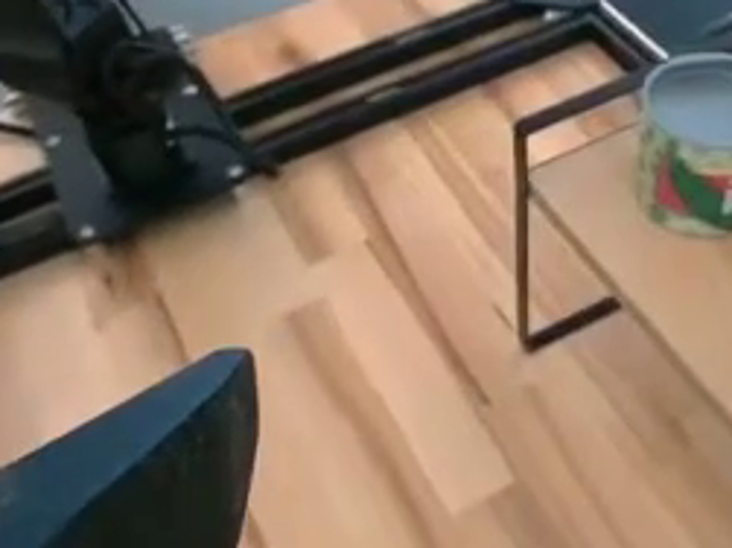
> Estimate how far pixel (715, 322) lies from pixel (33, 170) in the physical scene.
53.1 cm.
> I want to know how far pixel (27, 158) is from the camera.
76.0 cm.
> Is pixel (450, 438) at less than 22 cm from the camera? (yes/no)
No.
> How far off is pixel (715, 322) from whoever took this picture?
39.1 cm.
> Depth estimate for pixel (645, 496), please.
50.4 cm.
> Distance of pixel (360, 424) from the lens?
56.3 cm.
